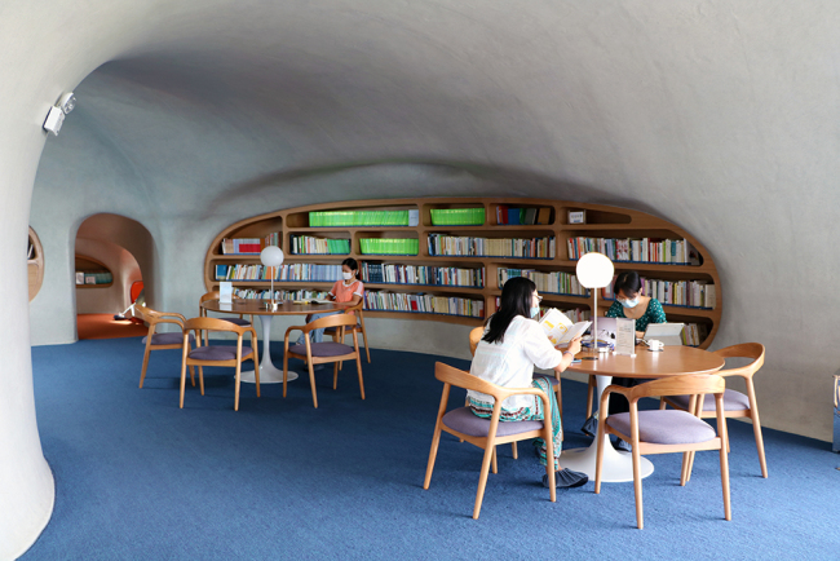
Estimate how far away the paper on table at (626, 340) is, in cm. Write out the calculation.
Opposite edges: (626, 318), (625, 354)
Real span ≈ 23.1 cm
Span in pixels = sqrt((626 - 625)^2 + (354 - 318)^2) = 36 px
Focal length ≈ 600 px
Distance = focal length * real span / span in pixels = 600 * 23.1 / 36 = 385.0 cm
